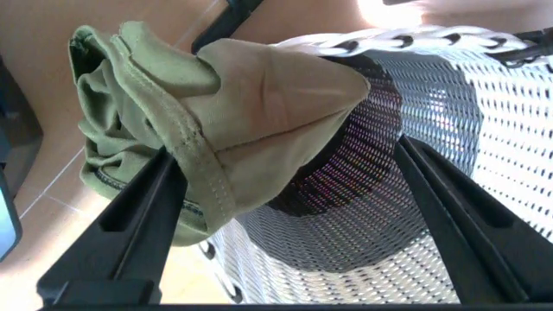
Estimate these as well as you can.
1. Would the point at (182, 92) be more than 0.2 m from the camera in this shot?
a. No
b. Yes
a. No
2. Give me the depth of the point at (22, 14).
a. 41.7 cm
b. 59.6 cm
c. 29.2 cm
a. 41.7 cm
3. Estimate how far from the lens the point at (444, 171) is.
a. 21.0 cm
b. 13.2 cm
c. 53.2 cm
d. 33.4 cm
b. 13.2 cm
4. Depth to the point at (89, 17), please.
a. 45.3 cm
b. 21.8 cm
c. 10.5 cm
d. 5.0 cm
a. 45.3 cm
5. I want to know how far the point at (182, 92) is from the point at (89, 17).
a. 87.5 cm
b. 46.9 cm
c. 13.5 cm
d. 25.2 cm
b. 46.9 cm
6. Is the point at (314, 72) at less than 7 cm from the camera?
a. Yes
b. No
b. No
